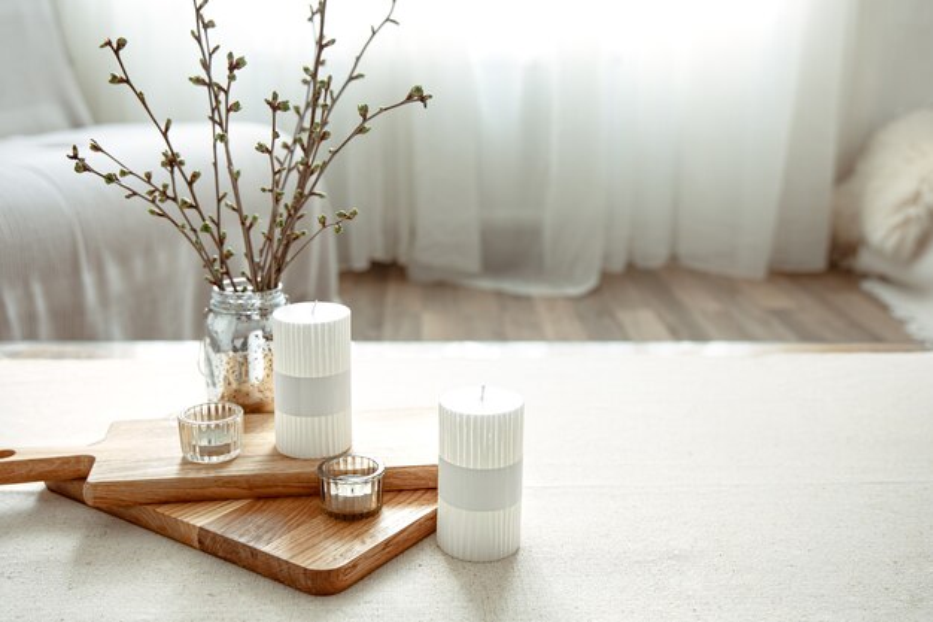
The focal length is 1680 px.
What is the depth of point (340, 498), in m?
1.453
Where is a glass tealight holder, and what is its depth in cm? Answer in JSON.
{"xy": [350, 487], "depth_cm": 145.0}
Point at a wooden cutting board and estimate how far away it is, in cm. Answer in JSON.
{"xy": [288, 534], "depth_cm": 142.2}
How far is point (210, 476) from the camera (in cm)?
148.5
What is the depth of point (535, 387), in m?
1.859
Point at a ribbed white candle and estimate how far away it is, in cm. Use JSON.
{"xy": [480, 473], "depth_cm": 140.4}
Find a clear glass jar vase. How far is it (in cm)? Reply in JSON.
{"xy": [240, 346], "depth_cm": 162.2}
